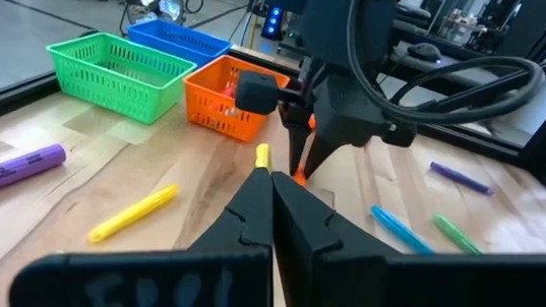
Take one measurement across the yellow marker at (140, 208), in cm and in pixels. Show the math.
Real size: about 8.5 cm
Endpoints: (88, 240), (177, 187)
Apparent size = sqrt((177 - 88)^2 + (240 - 187)^2) = 104 px
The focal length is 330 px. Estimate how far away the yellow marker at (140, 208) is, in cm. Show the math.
Depth = focal length * real size / apparent size = 330 * 8.5 / 104 = 27.0 cm
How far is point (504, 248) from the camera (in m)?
0.36
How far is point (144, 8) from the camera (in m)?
3.08
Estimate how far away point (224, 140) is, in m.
0.41
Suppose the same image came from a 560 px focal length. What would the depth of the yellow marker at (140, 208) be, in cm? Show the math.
Depth = focal length * real size / apparent size = 560 * 8.5 / 104 = 45.8 cm
